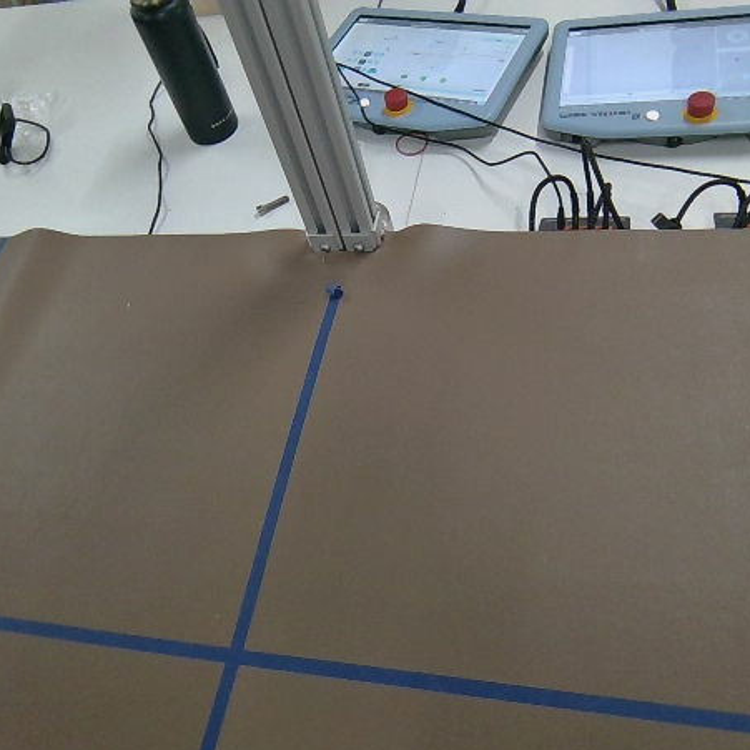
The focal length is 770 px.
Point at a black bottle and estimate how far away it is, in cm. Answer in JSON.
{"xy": [168, 25], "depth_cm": 91.2}
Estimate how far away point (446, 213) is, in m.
0.88
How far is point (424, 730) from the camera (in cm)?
47.4
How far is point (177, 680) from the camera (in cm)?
52.1
